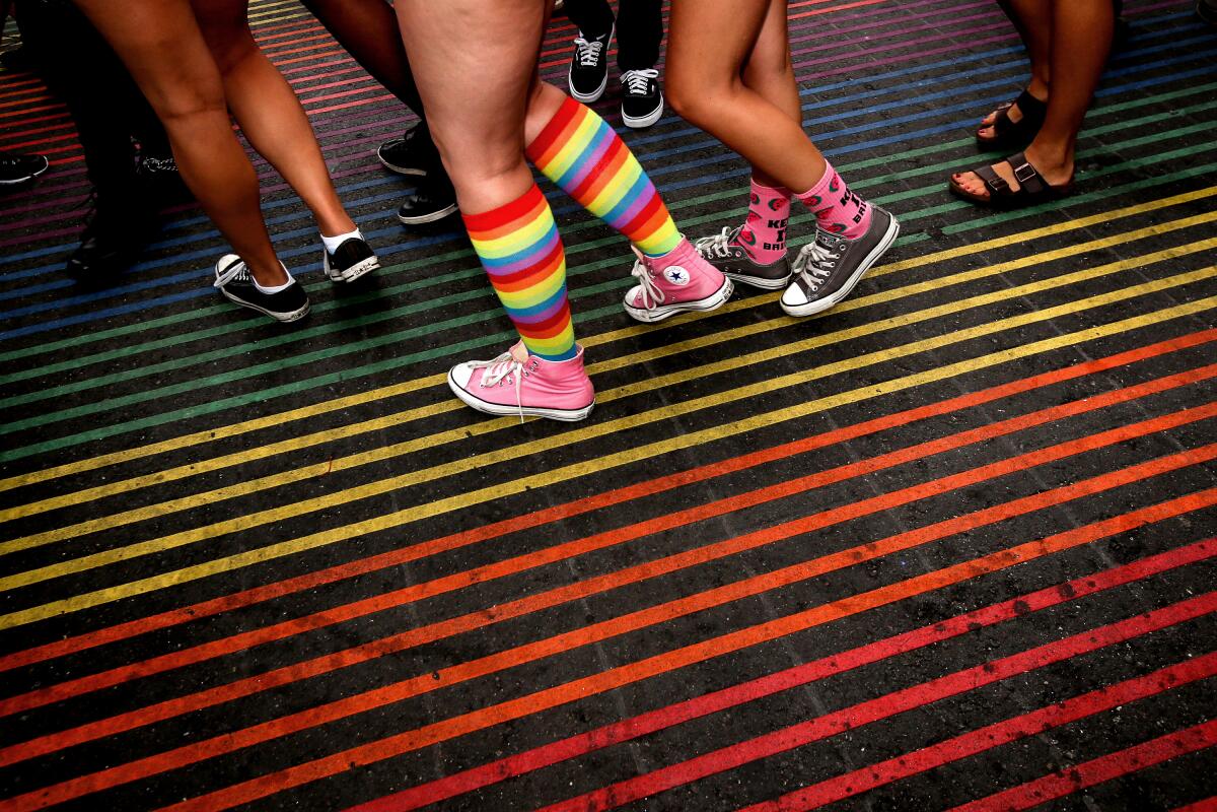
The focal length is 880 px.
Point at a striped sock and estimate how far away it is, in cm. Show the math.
Location: (527, 270)
Edge pixels: (505, 206), (558, 359)
Apparent span = √((558 − 505)² + (359 − 206)²) = 162 px
Actual span ≈ 24.3 cm
Distance from the camera = focal length × actual span ÷ apparent span = 880 × 24.3 ÷ 162 = 132.0 cm
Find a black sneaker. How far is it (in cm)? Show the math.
Location: (836, 264)
Edge pixels: (783, 310), (893, 217)
Apparent span = √((893 − 783)² + (310 − 217)²) = 144 px
Actual span ≈ 27.1 cm
Distance from the camera = focal length × actual span ÷ apparent span = 880 × 27.1 ÷ 144 = 165.6 cm
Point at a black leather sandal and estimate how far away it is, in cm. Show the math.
Location: (1010, 195)
Edge pixels: (949, 187), (1072, 187)
Apparent span = 1072 − 949 = 123 px
Actual span ≈ 25.4 cm
Distance from the camera = focal length × actual span ÷ apparent span = 880 × 25.4 ÷ 123 = 181.7 cm
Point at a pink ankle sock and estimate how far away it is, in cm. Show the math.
Location: (766, 223)
Edge pixels: (762, 263), (769, 187)
Apparent span = √((769 − 762)² + (263 − 187)²) = 76 px
Actual span ≈ 14.4 cm
Distance from the camera = focal length × actual span ÷ apparent span = 880 × 14.4 ÷ 76 = 166.7 cm
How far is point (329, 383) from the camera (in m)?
1.67
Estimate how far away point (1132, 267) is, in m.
1.69
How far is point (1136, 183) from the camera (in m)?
1.85
